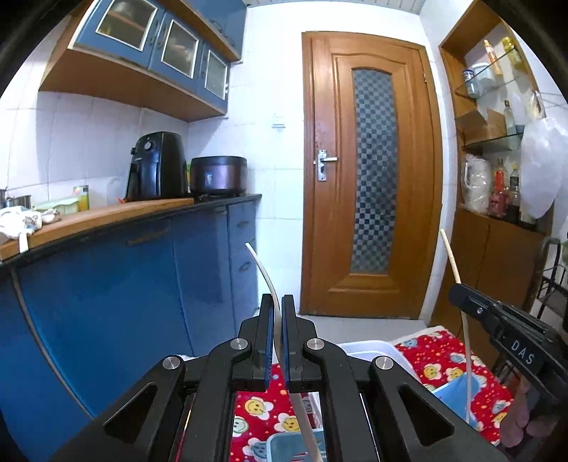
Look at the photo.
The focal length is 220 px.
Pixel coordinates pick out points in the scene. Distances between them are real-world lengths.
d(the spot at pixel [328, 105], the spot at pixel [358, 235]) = 0.781 meters
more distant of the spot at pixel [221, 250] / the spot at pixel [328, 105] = the spot at pixel [328, 105]
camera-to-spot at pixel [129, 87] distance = 0.574 meters
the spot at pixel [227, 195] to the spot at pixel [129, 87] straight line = 0.732 meters
